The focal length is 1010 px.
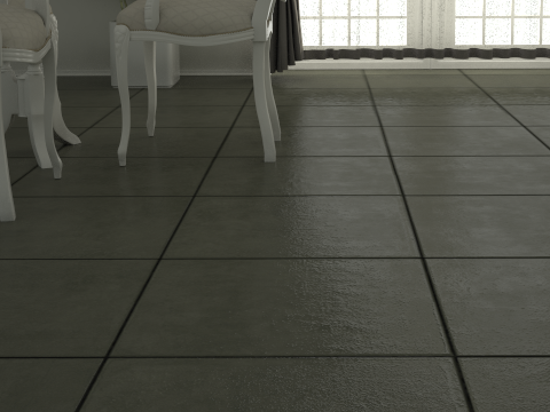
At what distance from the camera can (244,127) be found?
13.6ft

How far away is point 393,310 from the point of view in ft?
6.70

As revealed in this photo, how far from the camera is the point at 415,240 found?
2516mm

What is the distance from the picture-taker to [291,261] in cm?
237

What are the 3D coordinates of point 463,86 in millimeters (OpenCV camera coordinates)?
(1007, -636, 5334)

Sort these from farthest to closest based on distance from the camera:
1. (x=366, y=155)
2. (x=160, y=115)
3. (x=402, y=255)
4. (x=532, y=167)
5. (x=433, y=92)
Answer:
(x=433, y=92) > (x=160, y=115) > (x=366, y=155) > (x=532, y=167) > (x=402, y=255)

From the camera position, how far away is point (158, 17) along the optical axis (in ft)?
10.9

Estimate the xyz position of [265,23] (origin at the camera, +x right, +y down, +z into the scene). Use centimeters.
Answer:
(-3, -61, 337)

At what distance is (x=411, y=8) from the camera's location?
19.0 feet

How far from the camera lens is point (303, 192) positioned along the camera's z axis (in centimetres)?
303

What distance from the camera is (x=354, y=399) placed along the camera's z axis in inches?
65.1

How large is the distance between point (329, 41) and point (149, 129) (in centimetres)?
218

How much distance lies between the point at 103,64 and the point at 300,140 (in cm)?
246

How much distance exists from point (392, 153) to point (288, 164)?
1.32ft

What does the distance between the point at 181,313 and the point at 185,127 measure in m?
2.19

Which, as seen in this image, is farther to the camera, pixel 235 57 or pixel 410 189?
pixel 235 57

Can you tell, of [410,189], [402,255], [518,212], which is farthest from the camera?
[410,189]

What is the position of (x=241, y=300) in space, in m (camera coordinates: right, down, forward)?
(-0.07, 0.19, 2.12)

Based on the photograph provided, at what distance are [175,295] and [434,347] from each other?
0.58 meters

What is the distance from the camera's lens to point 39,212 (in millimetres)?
2851

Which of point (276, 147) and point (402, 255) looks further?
point (276, 147)

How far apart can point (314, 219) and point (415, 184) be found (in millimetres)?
506

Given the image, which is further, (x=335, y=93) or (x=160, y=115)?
(x=335, y=93)
